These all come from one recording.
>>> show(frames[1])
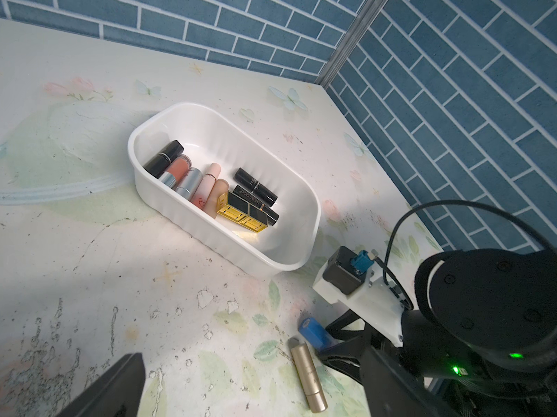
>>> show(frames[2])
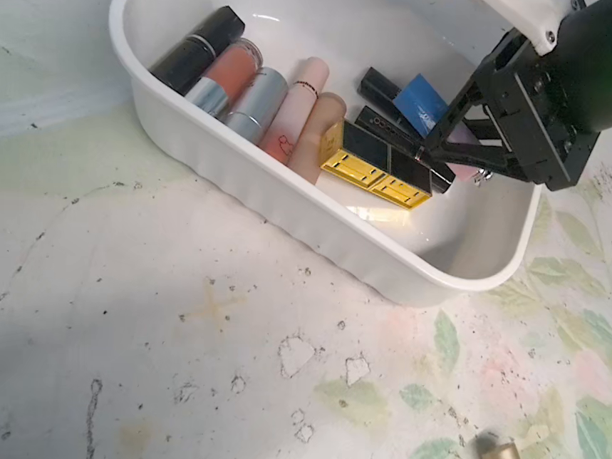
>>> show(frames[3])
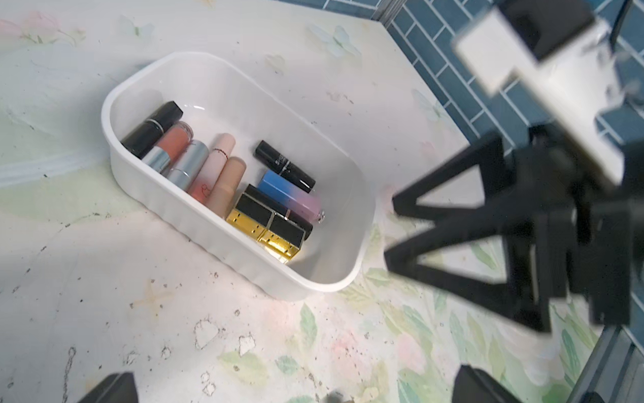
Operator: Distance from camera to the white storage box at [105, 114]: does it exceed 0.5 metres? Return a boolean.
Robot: false
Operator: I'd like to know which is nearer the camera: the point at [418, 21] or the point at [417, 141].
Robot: the point at [417, 141]
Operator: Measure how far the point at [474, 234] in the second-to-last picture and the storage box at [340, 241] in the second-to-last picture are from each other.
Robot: roughly 0.109 metres
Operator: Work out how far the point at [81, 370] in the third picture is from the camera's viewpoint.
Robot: roughly 0.219 metres
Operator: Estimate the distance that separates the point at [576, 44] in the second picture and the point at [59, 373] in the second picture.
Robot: roughly 0.269 metres
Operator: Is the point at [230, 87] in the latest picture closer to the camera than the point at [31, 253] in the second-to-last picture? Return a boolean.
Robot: false
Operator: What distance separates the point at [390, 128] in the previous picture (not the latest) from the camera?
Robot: roughly 0.317 metres
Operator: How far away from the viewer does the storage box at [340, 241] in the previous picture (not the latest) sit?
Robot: roughly 0.264 metres
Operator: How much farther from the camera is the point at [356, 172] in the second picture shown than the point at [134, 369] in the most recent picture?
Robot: 0.070 metres
